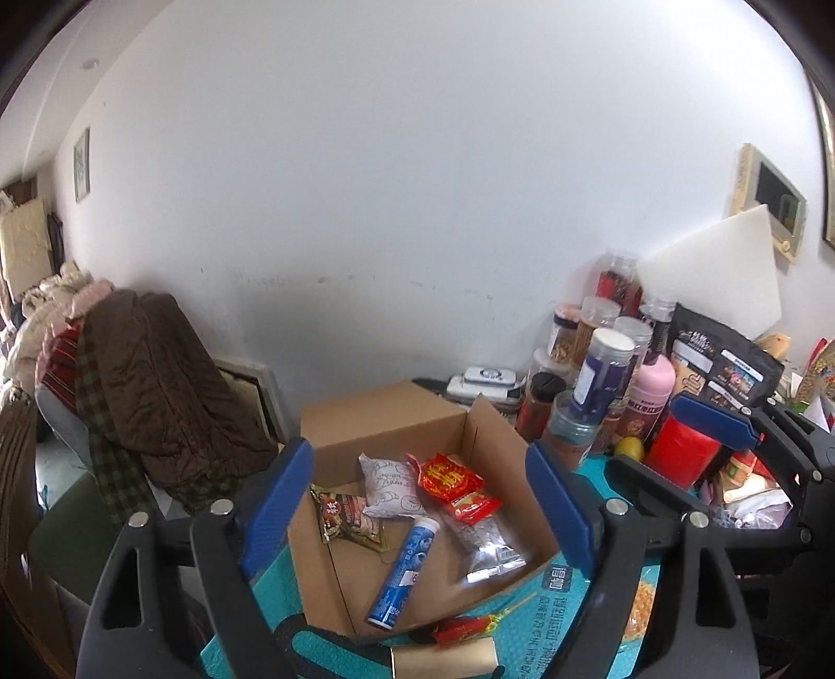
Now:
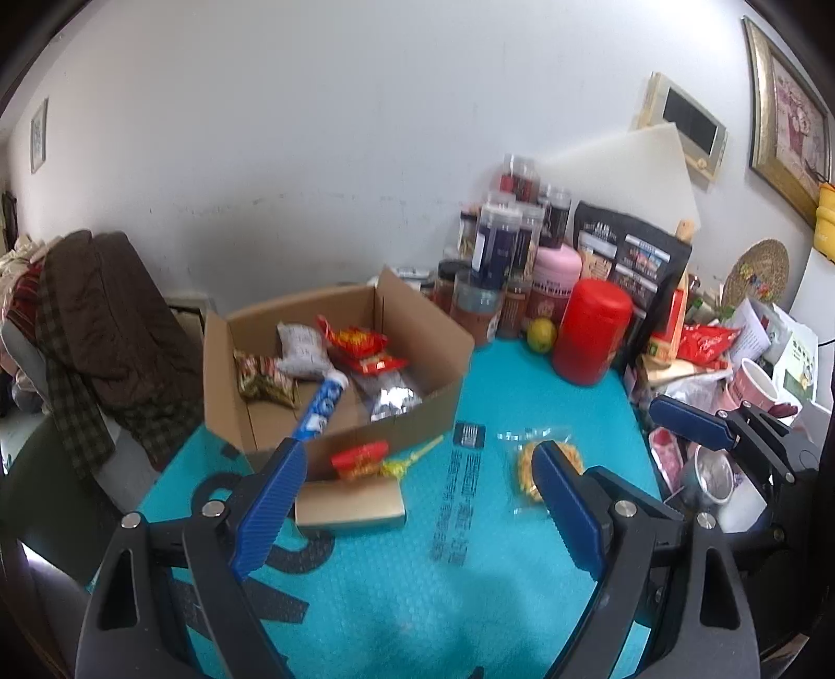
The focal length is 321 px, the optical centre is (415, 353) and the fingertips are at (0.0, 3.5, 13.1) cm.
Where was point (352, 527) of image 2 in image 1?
out of view
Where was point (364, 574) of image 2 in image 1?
out of view
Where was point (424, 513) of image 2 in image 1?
[512, 662]
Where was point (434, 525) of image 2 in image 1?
[518, 670]
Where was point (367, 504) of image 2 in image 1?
[460, 662]
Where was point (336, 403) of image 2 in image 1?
[427, 552]
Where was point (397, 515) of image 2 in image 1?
[490, 670]
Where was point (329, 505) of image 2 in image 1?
[425, 665]
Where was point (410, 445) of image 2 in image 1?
[502, 596]
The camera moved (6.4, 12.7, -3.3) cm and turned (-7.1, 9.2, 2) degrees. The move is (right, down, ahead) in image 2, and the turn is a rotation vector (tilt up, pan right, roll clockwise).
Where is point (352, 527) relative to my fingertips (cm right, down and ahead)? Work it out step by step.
Same point in image 1: out of view, so can't triangulate
Depth by eye ≈ 25.0 cm
Right of the camera ≈ -5.6 cm
Down from the camera ≈ 15.4 cm
From the fingertips = (right, down, depth) − fingertips = (-5.6, 15.4, 25.0) − (0.0, 3.5, 13.1) = (-5.6, 11.9, 11.9) cm
If I closed now, would that point be between the fingertips? no
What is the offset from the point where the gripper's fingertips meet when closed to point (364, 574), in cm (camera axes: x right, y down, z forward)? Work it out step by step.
Same point in image 1: out of view, so can't triangulate
Depth by eye ≈ 23.6 cm
Right of the camera ≈ -4.7 cm
Down from the camera ≈ 19.9 cm
From the fingertips = (right, down, depth) − fingertips = (-4.7, 19.9, 23.6) − (0.0, 3.5, 13.1) = (-4.7, 16.4, 10.5) cm
If I closed now, would that point be between the fingertips? no
